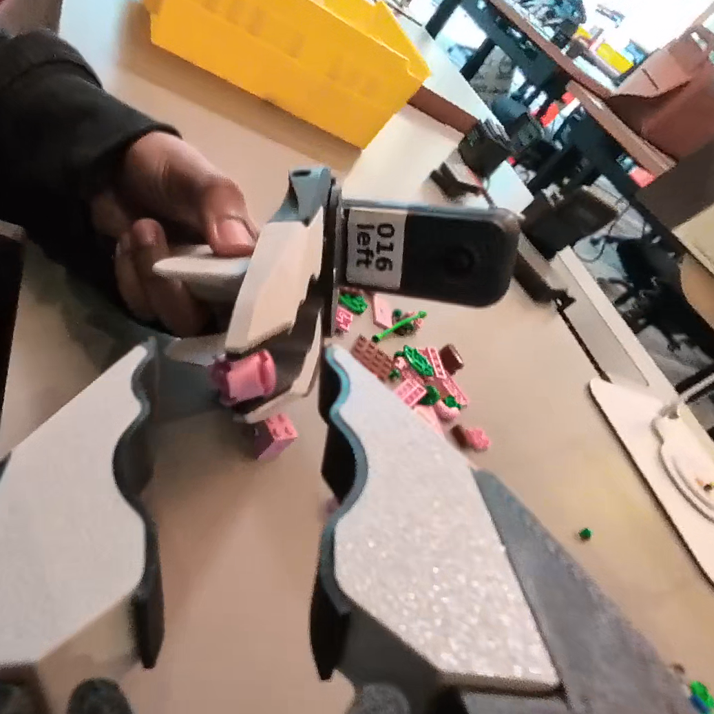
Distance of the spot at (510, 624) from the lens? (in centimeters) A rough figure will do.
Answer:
Somewhere near 7 cm.
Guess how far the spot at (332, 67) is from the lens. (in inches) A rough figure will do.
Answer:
Estimated at 23 in.
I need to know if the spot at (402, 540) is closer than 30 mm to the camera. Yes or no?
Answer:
no
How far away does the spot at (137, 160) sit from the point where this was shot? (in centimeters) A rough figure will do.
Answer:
About 24 cm from the camera.
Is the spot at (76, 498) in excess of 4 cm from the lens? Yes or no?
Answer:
yes
